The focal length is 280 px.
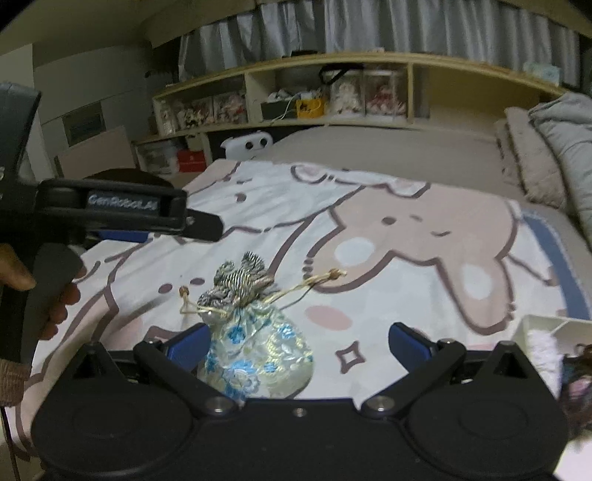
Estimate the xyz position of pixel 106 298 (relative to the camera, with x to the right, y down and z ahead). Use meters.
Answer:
(-0.256, 0.054, 0.292)

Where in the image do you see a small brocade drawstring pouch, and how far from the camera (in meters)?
(255, 355), 0.209 meters

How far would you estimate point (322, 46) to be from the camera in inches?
41.73

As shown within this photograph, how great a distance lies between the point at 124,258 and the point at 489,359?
1.478 feet

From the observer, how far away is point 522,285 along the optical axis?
0.262 m

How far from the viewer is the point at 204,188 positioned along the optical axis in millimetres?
560

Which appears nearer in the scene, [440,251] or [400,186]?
[440,251]

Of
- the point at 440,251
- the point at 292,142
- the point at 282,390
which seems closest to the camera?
the point at 282,390

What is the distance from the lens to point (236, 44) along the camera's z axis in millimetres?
1201

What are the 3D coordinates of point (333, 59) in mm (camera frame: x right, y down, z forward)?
(117, -747, 846)

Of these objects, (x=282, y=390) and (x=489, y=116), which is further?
(x=489, y=116)

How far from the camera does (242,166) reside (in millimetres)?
625

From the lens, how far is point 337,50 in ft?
3.399

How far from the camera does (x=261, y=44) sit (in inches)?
45.53

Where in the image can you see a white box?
[537,326]

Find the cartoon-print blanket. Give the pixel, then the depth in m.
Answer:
(370, 229), 0.393 m

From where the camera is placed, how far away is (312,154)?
721 mm

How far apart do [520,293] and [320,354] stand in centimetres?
25.0

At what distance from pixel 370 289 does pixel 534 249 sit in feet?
0.887

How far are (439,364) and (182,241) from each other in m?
0.402
